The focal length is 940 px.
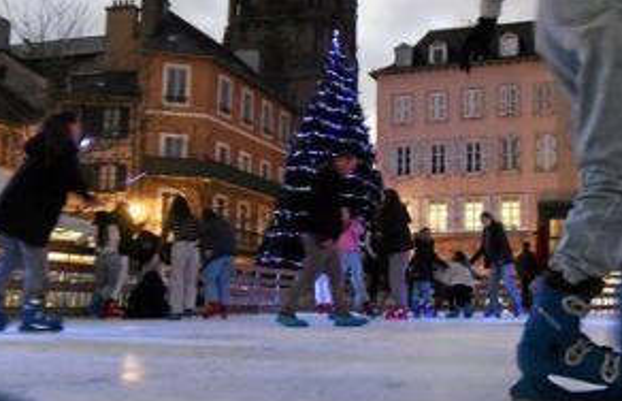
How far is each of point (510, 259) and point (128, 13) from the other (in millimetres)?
34917

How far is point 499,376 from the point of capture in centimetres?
286

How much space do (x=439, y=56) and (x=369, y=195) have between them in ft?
59.3

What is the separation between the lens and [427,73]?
142ft

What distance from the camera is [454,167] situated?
41901mm

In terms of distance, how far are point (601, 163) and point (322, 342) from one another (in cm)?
304

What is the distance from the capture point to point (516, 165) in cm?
4075

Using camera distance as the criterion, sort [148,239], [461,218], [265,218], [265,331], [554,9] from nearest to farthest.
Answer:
1. [554,9]
2. [265,331]
3. [148,239]
4. [461,218]
5. [265,218]

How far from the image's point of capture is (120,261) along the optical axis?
13.4m

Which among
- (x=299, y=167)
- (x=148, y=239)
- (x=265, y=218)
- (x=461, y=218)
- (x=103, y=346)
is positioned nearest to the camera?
(x=103, y=346)

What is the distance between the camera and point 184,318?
13.0 metres

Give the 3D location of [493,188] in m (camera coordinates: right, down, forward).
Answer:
(8.04, -0.51, 40.93)

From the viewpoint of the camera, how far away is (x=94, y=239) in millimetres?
14096

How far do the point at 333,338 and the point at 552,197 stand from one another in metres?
35.2

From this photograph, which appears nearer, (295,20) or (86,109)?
(86,109)

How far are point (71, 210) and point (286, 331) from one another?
95.9 feet

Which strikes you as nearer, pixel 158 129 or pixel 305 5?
pixel 158 129

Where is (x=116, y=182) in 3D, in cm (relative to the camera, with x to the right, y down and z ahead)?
(-864, -86, 4374)

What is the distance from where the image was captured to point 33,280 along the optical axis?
733 cm

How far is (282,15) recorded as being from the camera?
75.4 m

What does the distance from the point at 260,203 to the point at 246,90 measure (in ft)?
20.4

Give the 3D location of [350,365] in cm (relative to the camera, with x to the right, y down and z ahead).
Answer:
(14, 56, 326)

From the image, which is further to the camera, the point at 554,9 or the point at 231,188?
the point at 231,188
